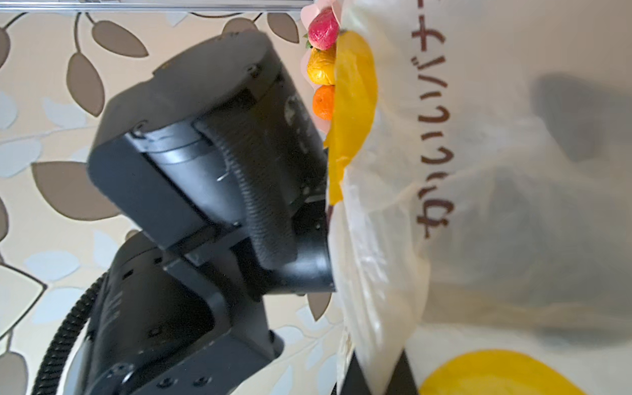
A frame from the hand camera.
Question: Estimate depth: the spot at pixel (96, 70). [centimetres]
Answer: 74.1 centimetres

Question: Can you estimate how far the spot at pixel (66, 78) is from the spot at pixel (26, 198) in centimetres?
Answer: 21.9 centimetres

Question: is the spot at pixel (403, 354) nearer to camera compared to the spot at pixel (26, 198)
Yes or no?
Answer: yes

Question: For this image, determine the depth of the spot at pixel (66, 78). [centimetres]
Answer: 73.2 centimetres

Question: Estimate the distance between the camera and the spot at pixel (213, 26). [centimetres]
Answer: 79.0 centimetres

